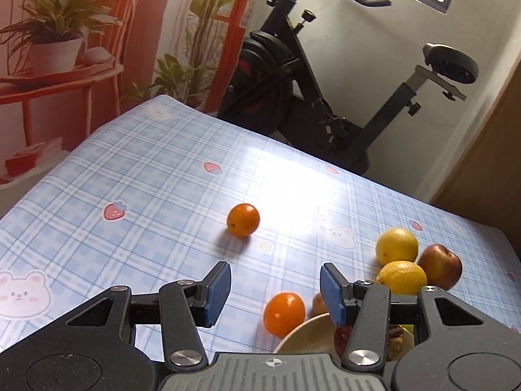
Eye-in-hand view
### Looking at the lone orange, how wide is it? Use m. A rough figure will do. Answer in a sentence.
The width of the lone orange is 0.03 m.

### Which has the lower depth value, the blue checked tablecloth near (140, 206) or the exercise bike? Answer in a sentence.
Of the blue checked tablecloth and the exercise bike, the one in front from the camera's view is the blue checked tablecloth.

